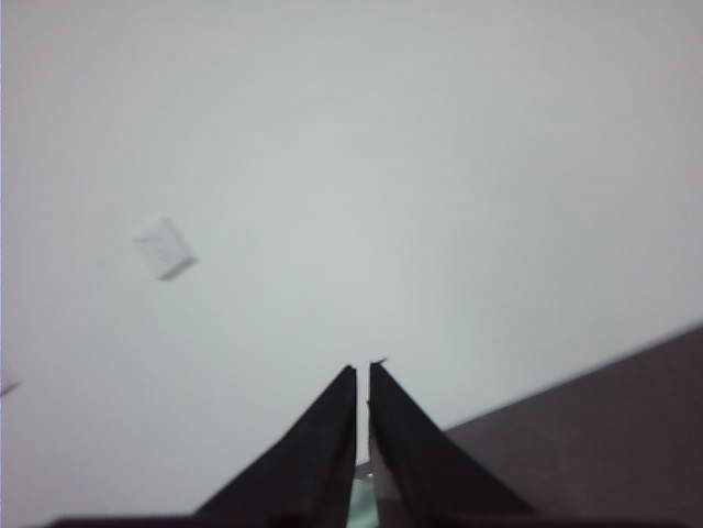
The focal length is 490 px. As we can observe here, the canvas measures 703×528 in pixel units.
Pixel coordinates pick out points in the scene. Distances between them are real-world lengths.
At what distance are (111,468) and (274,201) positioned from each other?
26.53 inches

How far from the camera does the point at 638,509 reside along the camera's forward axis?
0.472 m

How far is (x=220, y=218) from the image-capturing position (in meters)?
0.841

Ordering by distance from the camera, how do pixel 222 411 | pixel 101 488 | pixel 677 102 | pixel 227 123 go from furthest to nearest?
1. pixel 101 488
2. pixel 222 411
3. pixel 227 123
4. pixel 677 102

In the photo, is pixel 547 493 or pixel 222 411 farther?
pixel 222 411

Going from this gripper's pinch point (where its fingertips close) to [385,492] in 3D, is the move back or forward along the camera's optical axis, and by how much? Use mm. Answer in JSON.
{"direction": "back", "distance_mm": 33}

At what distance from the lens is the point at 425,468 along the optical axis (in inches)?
3.00

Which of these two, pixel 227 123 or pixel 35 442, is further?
pixel 35 442

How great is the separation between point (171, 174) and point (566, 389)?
711 mm

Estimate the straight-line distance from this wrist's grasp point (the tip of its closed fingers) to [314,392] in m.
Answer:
0.788

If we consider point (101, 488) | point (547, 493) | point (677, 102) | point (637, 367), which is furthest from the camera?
point (101, 488)

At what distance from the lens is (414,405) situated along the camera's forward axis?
97 mm

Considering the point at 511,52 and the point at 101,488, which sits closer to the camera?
the point at 511,52

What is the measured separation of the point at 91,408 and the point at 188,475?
235 millimetres

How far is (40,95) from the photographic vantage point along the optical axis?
818mm

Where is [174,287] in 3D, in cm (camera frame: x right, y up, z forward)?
(-33.2, -4.5, 88.5)

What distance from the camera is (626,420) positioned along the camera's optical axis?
1.968 ft

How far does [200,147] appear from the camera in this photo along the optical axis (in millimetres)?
811

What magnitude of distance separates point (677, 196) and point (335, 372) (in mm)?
580

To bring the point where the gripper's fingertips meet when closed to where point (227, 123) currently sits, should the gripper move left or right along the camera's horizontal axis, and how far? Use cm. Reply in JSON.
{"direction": "left", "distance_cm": 21.2}

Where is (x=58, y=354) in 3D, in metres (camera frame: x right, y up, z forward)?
(-0.584, -0.179, 0.964)

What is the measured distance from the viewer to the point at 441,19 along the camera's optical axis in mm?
692

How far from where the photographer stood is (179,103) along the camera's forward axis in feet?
2.599

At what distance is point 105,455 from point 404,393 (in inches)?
44.18

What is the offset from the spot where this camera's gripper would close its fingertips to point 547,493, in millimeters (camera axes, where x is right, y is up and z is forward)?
(210, -230, 438)

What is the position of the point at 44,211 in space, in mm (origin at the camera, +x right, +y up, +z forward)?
(-560, 90, 883)

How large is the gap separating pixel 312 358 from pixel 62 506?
0.728 meters
